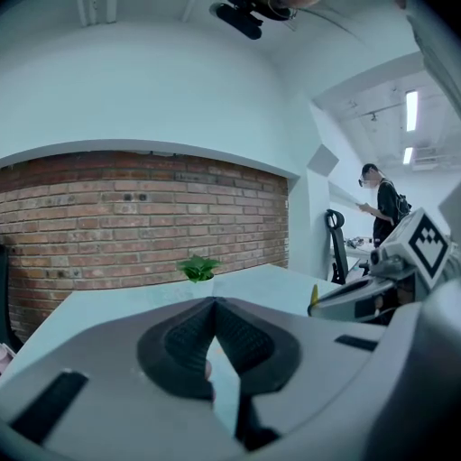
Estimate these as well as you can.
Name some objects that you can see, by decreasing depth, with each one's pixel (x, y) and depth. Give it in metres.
- black office chair: [335, 219], 0.959 m
- green potted plant: [197, 269], 0.515 m

